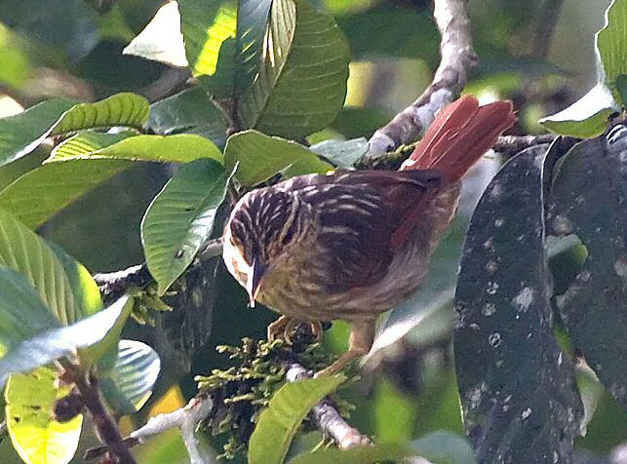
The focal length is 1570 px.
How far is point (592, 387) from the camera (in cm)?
67.0
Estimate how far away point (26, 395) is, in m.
0.48
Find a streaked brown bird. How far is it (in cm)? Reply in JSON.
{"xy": [358, 230], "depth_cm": 67.9}
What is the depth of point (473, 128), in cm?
68.1
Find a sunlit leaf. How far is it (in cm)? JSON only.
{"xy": [137, 147], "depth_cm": 52.9}
